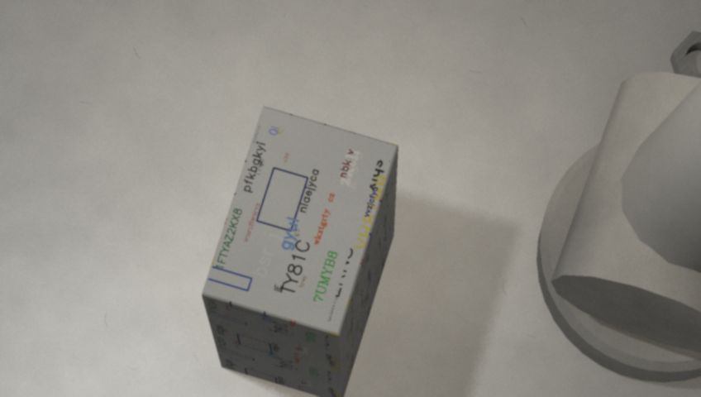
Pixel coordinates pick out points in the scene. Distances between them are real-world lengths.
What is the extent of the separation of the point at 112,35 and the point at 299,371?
8.25 inches

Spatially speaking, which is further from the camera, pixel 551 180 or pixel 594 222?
pixel 551 180

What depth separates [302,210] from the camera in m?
1.118

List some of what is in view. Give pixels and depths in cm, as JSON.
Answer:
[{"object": "box", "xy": [302, 253], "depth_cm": 111.4}]

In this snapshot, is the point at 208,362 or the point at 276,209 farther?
the point at 208,362

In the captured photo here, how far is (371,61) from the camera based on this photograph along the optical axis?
130.8 centimetres

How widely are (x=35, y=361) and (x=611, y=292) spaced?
0.291 m

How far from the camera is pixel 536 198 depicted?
129.1cm

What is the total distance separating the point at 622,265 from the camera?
114.3cm

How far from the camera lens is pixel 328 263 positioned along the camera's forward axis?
1113mm

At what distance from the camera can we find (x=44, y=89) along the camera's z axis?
4.283 feet

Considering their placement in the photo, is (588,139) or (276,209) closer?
(276,209)

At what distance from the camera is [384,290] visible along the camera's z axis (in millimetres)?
1280

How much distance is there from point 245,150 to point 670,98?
0.773ft

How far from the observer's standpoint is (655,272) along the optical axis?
1.138 m

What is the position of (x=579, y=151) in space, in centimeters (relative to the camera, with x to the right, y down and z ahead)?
(11.3, -2.3, 129.7)

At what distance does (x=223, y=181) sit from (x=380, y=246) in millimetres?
118

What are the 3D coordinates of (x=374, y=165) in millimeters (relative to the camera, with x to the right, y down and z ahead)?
(10, -14, 1123)
